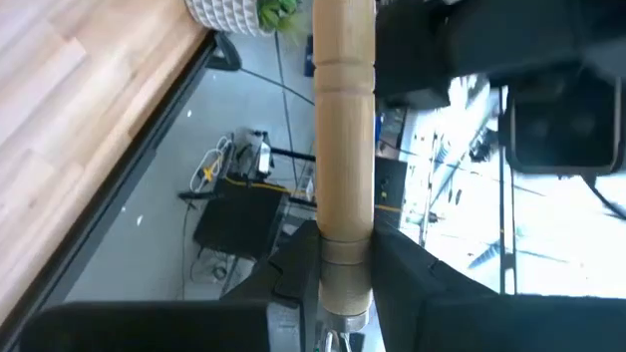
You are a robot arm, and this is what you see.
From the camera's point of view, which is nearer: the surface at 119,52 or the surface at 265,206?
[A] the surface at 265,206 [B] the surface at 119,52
[B]

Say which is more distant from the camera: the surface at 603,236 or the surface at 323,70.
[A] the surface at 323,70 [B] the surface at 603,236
[B]

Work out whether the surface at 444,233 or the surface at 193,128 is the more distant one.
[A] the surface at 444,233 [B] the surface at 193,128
[A]

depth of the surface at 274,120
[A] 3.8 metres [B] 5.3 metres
[A]

